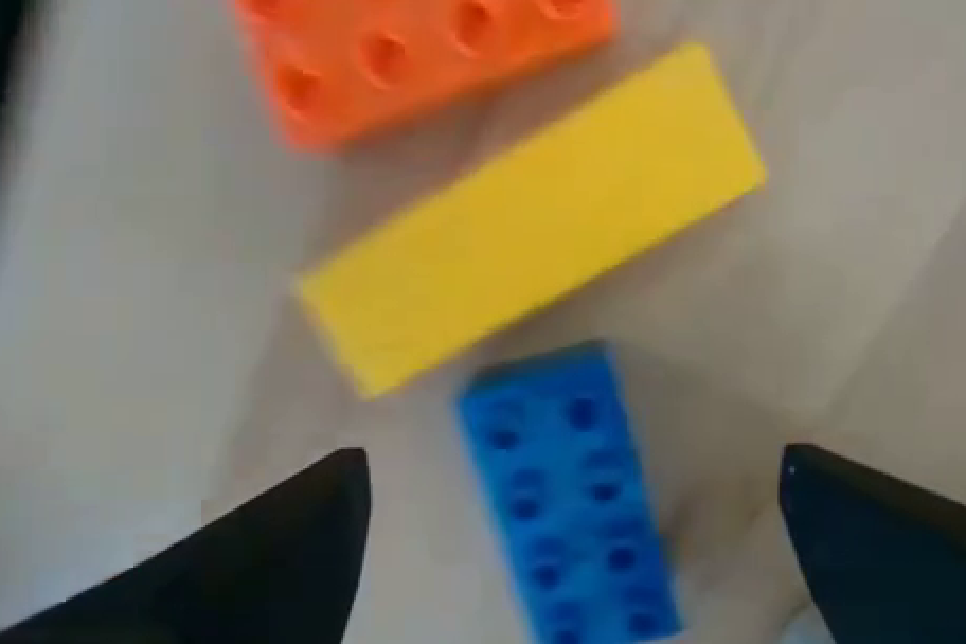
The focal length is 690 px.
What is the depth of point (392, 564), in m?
0.154
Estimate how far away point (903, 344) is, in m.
0.137
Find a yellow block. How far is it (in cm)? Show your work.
Position in the image: (645, 159)
Endpoints: (329, 339), (733, 108)
Size in the image = sqrt((733 - 329)^2 + (339 - 108)^2) = 465 px
Actual size: about 7.7 cm
Distance = focal length * actual size / size in the image = 690 * 7.7 / 465 = 11.4 cm
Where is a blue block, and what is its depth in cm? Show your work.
Position in the image: (541, 405)
Endpoints: (497, 524), (642, 486)
Size in the image = sqrt((642 - 497)^2 + (524 - 486)^2) = 150 px
Actual size: about 2.8 cm
Distance = focal length * actual size / size in the image = 690 * 2.8 / 150 = 12.9 cm
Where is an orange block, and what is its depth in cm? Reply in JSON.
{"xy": [371, 56], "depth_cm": 10.8}
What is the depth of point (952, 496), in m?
0.145
